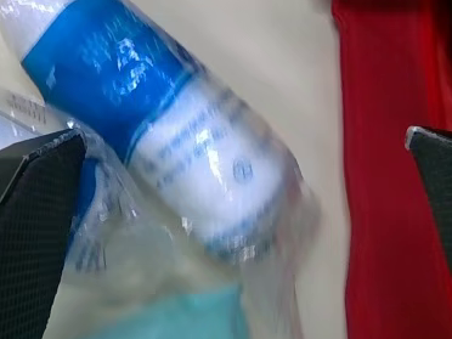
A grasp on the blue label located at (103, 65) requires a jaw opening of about 4.2 cm.
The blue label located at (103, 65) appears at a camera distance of 13.5 cm.
